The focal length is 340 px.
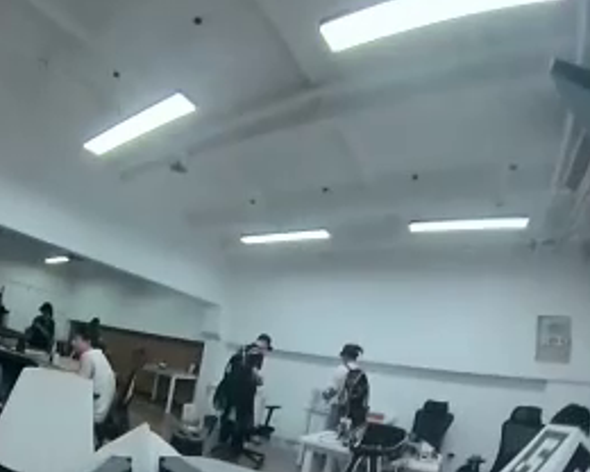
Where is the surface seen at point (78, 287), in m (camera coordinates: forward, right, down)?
(4.411, -3.206, 0.722)

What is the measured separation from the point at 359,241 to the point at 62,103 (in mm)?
4296

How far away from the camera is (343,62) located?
9.605 feet

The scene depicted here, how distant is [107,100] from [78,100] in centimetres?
34.7

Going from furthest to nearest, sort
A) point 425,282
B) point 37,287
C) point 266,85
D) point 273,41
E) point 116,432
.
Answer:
point 425,282 > point 37,287 > point 266,85 > point 273,41 > point 116,432

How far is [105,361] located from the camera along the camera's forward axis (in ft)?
7.73

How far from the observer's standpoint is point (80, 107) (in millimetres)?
3275

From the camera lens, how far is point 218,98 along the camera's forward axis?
337.9cm

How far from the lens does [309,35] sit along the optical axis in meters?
2.70

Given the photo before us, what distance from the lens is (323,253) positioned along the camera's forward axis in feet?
18.58

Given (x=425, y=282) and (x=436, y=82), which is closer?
(x=436, y=82)

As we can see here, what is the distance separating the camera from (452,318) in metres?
4.74

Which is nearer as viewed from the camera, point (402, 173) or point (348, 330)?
point (402, 173)

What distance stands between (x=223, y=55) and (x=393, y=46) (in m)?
1.38

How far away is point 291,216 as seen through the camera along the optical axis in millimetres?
5033

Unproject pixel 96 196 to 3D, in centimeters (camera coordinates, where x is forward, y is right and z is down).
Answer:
(379.7, -239.9, -57.6)

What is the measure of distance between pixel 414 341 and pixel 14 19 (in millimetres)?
5829

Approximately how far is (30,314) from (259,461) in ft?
12.23

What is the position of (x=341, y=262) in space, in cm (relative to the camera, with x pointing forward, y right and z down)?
(550.0, 71.0, 38.6)

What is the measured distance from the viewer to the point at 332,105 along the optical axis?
3235 mm

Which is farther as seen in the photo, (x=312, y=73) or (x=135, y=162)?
(x=135, y=162)

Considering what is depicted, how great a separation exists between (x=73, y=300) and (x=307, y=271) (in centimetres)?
371.1

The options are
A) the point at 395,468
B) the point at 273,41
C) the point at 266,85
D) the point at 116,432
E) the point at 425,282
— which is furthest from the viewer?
the point at 425,282
